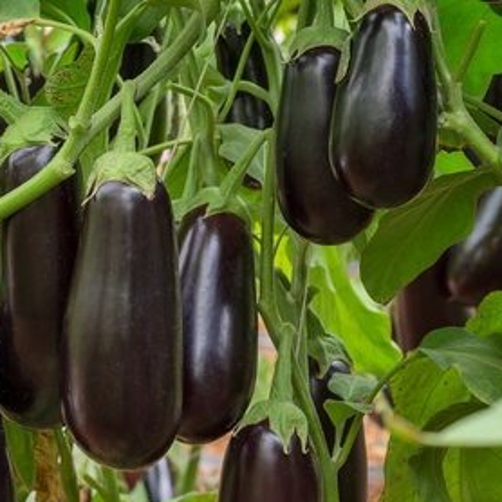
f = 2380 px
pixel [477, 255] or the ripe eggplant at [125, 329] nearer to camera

That's the ripe eggplant at [125, 329].

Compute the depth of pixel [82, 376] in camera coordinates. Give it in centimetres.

It's 142 cm away.

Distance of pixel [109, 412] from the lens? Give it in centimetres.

Roughly 141 cm from the viewpoint.

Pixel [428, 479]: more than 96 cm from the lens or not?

yes

